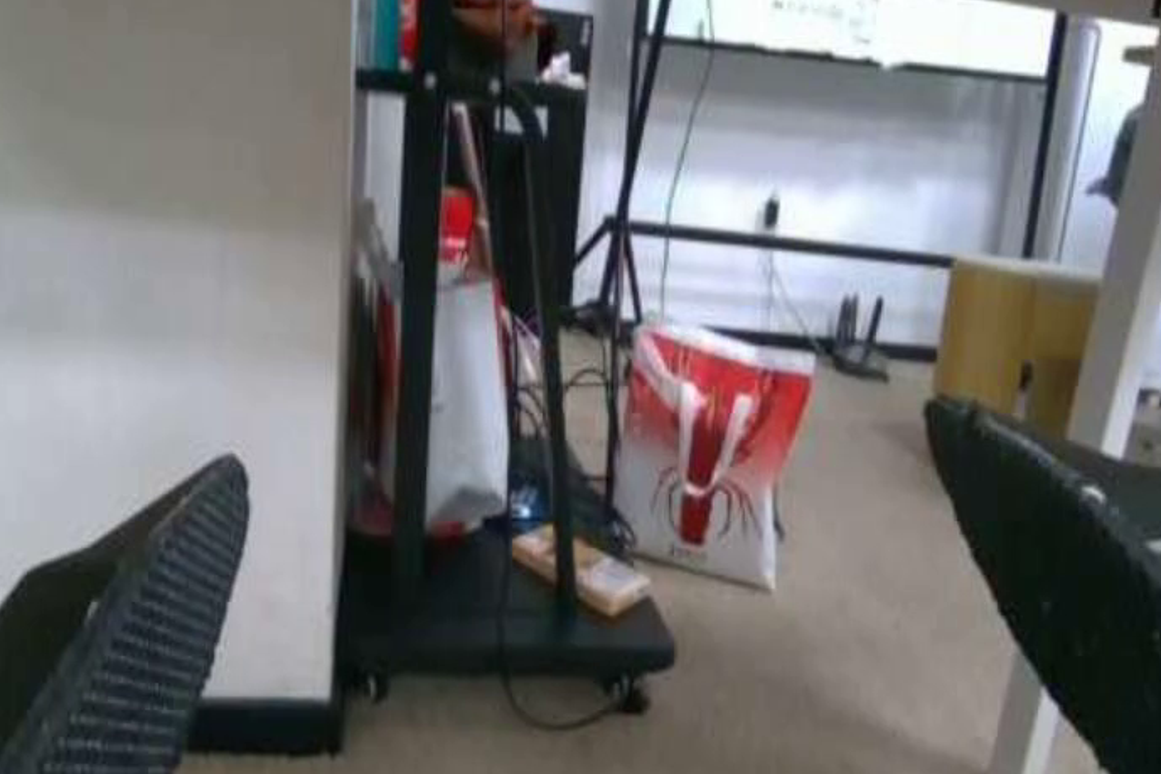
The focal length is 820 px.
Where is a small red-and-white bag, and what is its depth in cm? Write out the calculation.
Pixel: (708, 476)
Opposite edges: (620, 436), (783, 467)
Apparent size = sqrt((783 - 620)^2 + (467 - 436)^2) = 166 px
Actual size ≈ 26.6 cm
Depth = focal length * actual size / apparent size = 820 * 26.6 / 166 = 131.4 cm
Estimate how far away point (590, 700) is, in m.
1.041
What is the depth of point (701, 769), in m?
0.948
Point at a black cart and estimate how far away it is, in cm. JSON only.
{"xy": [553, 440], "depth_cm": 99.9}
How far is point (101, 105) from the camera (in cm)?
74.0
